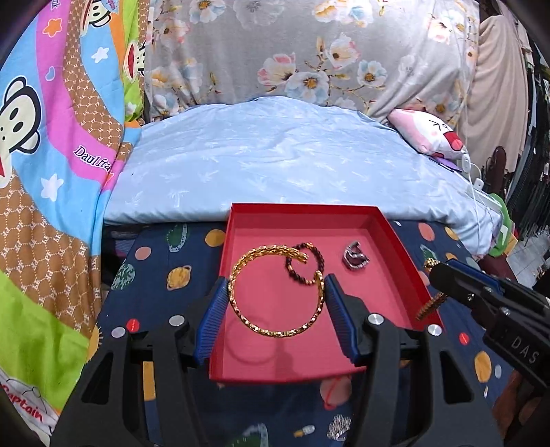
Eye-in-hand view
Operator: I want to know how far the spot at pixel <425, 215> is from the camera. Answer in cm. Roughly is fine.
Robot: approx. 37 cm
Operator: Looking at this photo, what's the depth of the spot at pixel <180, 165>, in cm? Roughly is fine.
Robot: approx. 42 cm
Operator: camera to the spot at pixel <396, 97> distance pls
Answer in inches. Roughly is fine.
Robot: approx. 33 in
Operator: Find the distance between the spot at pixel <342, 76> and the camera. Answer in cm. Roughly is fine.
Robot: approx. 82 cm
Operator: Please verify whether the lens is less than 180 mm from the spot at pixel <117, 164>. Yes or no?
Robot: no
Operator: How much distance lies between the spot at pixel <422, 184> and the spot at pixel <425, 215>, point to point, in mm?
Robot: approx. 153 mm
